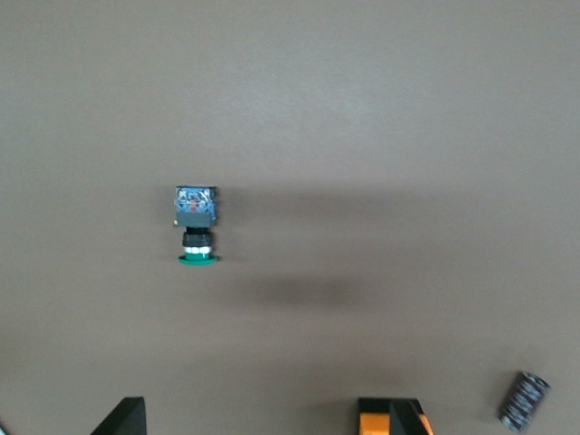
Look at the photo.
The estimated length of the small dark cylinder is 7 centimetres.
